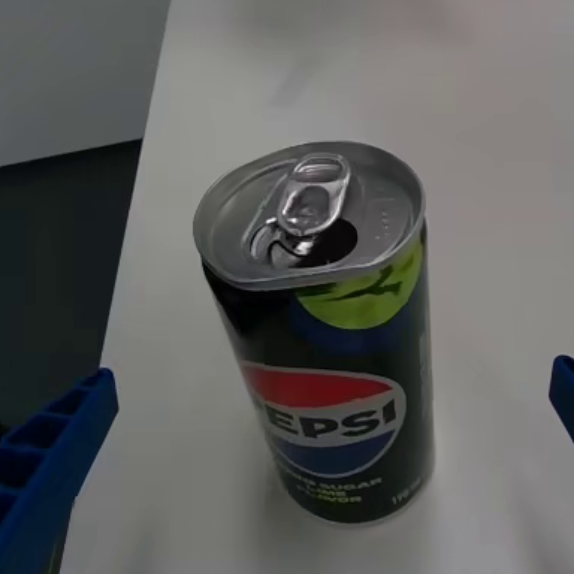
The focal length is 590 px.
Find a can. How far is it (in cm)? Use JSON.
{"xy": [320, 284], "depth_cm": 11.3}
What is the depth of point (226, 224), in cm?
12.9
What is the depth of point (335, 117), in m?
0.367
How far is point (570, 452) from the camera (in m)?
0.182
